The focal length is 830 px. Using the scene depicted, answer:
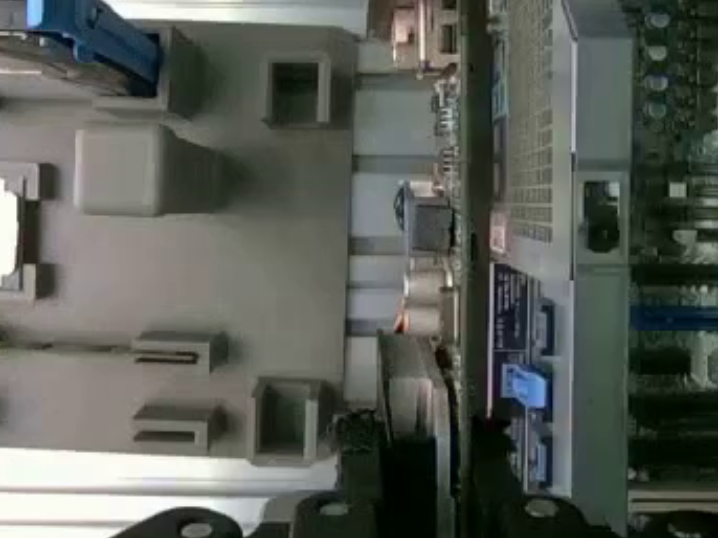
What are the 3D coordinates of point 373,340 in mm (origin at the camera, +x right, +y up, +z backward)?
(7, -34, -403)

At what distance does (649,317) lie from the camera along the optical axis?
1.246 feet

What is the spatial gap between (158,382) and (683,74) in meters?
0.285

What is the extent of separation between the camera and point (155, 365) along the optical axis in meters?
0.397

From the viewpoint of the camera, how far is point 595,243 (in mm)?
230

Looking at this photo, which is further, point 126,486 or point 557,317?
point 126,486

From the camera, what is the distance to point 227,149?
39.2cm

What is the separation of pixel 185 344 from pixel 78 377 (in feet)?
0.206

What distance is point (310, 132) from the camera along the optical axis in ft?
1.282

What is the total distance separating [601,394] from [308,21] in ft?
0.784

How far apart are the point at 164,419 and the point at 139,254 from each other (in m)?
0.079

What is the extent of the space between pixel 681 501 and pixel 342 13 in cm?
27.6

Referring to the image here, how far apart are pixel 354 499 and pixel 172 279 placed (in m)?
0.294

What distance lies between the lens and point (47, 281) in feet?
1.302

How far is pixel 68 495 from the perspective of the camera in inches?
16.23

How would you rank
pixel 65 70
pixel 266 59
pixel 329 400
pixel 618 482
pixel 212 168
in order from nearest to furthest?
pixel 618 482 < pixel 65 70 < pixel 266 59 < pixel 212 168 < pixel 329 400

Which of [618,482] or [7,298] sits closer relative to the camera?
[618,482]

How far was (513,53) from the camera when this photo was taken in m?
0.321

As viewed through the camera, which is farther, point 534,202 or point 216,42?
point 216,42

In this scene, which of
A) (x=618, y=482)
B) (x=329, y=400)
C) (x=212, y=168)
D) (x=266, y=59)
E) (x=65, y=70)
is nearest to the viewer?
(x=618, y=482)

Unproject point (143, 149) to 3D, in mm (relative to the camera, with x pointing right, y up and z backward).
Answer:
(-66, 37, -252)

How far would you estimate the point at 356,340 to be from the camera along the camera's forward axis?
1.325ft

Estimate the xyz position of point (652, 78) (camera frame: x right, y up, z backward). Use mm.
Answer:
(134, 87, -367)
